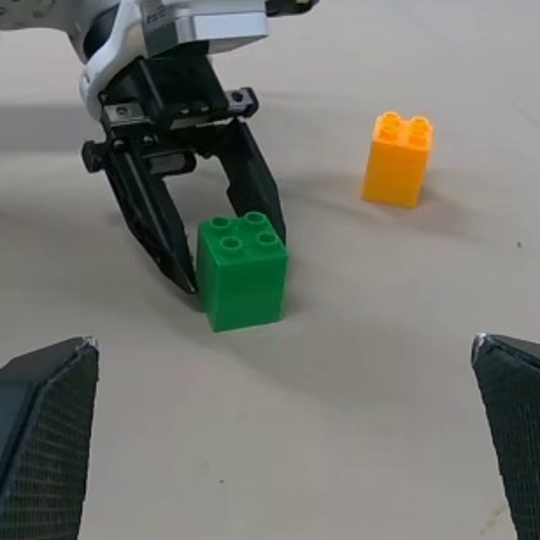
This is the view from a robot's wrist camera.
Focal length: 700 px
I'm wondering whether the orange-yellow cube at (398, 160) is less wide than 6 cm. yes
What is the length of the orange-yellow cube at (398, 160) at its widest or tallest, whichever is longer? 4.7 cm
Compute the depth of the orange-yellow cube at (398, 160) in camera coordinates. 36.3 cm
